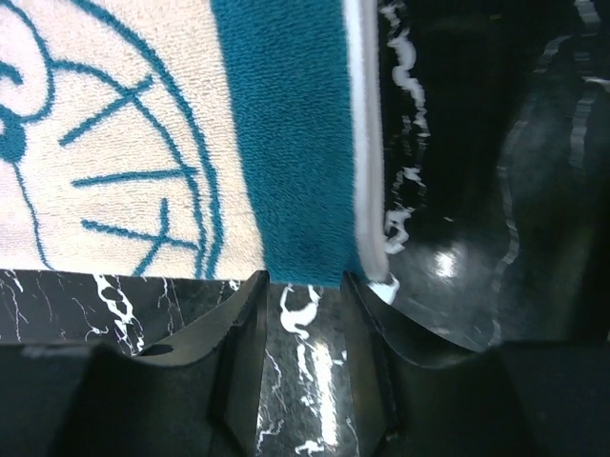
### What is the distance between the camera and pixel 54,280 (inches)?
10.0 inches

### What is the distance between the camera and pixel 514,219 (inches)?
5.7 inches

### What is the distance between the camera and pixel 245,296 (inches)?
4.5 inches

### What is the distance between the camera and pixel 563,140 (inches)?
5.1 inches

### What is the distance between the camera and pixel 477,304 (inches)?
6.4 inches

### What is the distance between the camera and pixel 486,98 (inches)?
5.2 inches

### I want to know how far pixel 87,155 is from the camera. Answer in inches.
6.6 inches

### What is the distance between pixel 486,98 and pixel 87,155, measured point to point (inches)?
6.6 inches

